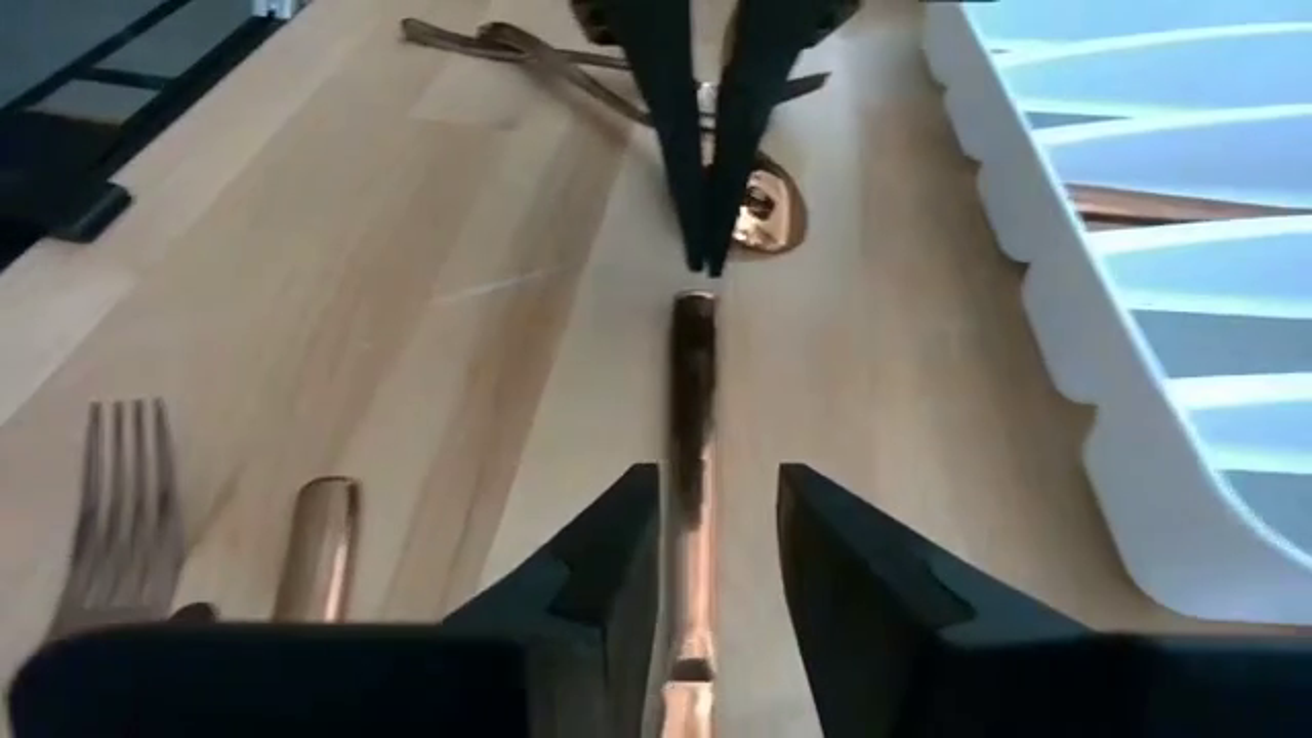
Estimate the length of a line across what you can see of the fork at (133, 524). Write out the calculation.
Physical size ~ 2.7 cm
Opposite edges: (78, 514), (181, 533)
Size in pixels = sqrt((181 - 78)**2 + (533 - 514)**2) = 105 px
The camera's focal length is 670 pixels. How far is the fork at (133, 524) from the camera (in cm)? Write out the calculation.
Distance from the camera = focal length * physical size / size in pixels = 670 * 2.7 / 105 = 17.2 cm
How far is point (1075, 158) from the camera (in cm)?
23.5
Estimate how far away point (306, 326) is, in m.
0.202
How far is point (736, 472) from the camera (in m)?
0.176
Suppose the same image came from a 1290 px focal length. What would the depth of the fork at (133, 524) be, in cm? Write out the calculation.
Distance from the camera = focal length * physical size / size in pixels = 1290 * 2.7 / 105 = 33.2 cm
